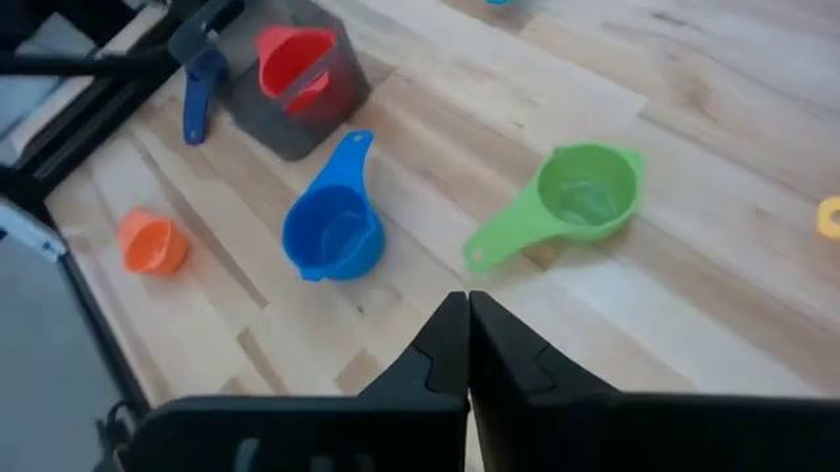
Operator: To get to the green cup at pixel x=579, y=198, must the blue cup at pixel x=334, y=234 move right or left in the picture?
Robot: Right
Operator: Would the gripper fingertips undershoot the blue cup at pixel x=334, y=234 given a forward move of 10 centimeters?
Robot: Yes
